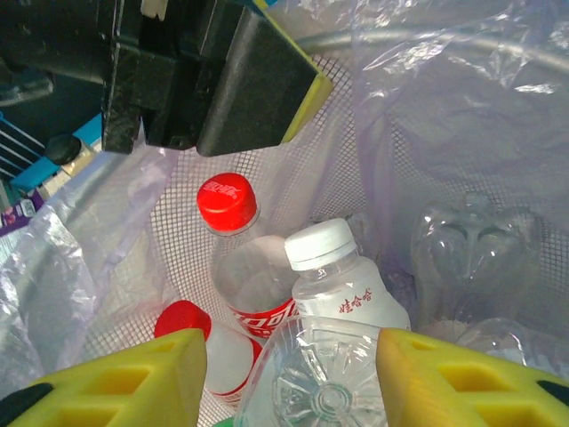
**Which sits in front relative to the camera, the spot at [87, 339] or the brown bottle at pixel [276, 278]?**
No brown bottle in view.

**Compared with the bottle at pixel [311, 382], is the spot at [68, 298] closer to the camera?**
Yes.

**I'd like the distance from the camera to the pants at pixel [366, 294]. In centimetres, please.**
Pants not visible.

